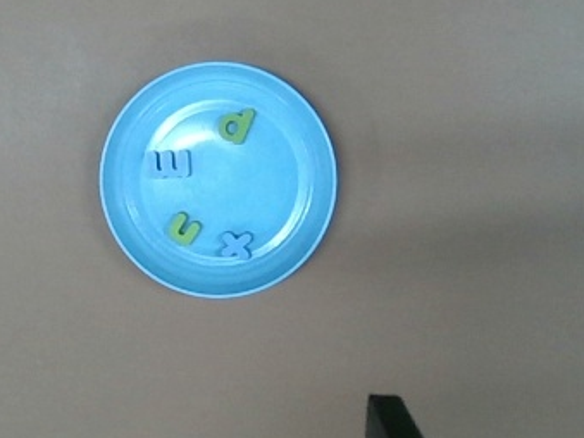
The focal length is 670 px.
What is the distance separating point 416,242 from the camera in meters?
0.603

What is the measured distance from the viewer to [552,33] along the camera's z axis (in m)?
0.581

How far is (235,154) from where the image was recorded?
57.7cm

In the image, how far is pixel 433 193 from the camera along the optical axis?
1.958 ft

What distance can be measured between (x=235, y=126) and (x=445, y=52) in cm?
18.9

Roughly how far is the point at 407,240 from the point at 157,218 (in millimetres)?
219

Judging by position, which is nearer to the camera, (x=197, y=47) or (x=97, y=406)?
(x=197, y=47)

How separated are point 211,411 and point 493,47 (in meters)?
0.405

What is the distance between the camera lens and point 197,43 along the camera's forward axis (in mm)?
566

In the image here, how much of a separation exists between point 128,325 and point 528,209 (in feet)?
1.201

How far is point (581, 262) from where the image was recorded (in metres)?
0.613

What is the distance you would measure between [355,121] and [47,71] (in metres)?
0.274

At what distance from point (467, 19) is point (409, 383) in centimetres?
32.1

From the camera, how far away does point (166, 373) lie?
0.610m

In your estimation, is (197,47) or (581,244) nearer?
(197,47)

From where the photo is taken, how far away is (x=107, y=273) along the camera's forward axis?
0.592m

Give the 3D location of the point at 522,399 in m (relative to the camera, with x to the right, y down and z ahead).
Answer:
(0.202, 0.159, 0.630)

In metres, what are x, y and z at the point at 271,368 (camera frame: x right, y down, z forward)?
(-0.020, 0.134, 0.614)

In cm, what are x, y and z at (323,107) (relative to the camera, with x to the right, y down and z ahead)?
(2.5, -9.6, 58.0)

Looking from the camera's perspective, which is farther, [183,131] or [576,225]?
[576,225]

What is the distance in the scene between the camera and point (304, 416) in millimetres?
622
